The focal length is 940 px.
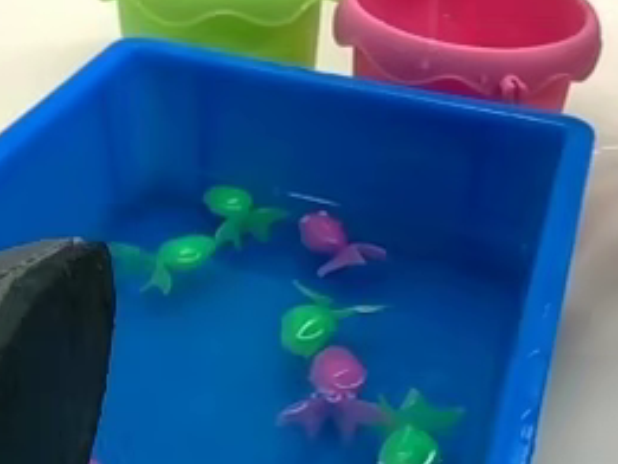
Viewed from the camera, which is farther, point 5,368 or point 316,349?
point 316,349

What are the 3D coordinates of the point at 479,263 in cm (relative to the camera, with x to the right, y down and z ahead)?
(6.4, 1.2, 34.8)

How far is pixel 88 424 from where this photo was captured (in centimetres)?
9.0

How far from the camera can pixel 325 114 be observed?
34.9cm

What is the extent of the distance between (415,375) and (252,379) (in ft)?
0.174

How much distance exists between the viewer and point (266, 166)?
14.44 inches

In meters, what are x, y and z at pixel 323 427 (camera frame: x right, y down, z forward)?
(0.004, 0.060, 0.278)

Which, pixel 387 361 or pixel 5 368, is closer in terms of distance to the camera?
pixel 5 368

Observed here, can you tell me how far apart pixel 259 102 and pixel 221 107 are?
16 mm

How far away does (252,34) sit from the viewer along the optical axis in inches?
15.58

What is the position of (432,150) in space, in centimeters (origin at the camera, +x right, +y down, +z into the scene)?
(4.5, -2.9, 34.1)

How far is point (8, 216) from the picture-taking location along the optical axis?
0.294m

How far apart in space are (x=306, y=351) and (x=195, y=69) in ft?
0.399

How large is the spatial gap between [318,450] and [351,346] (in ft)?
0.166

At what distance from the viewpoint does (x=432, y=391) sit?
29.2 cm

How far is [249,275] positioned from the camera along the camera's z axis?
34.8cm

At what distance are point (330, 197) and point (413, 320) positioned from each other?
65mm

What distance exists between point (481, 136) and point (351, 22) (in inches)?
3.20

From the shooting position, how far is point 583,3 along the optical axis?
393 millimetres

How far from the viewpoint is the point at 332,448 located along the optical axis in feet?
0.887

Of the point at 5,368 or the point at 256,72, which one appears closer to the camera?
the point at 5,368
